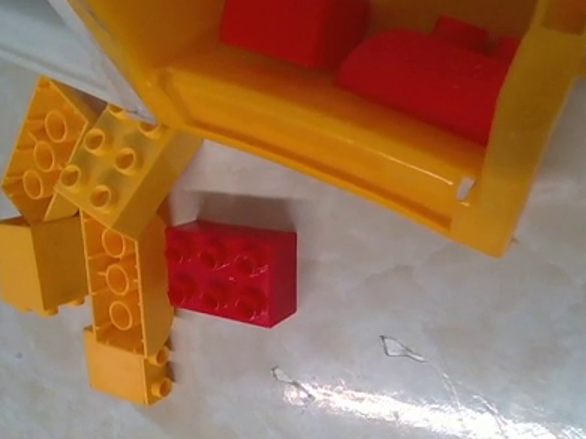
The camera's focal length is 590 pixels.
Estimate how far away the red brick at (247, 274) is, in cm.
22.9
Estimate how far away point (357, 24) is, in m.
0.176
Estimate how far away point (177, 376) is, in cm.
27.4
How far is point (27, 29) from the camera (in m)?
0.201
